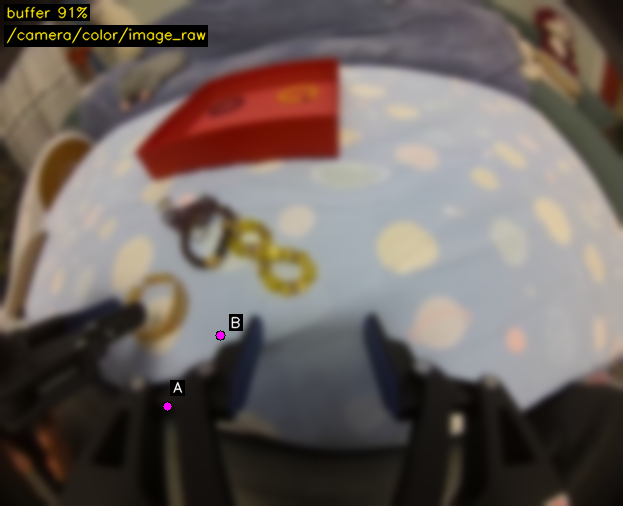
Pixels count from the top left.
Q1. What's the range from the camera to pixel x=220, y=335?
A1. 5.9 in

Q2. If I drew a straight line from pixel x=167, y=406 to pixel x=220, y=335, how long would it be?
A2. 3.6 in

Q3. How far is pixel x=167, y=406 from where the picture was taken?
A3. 2.4 in

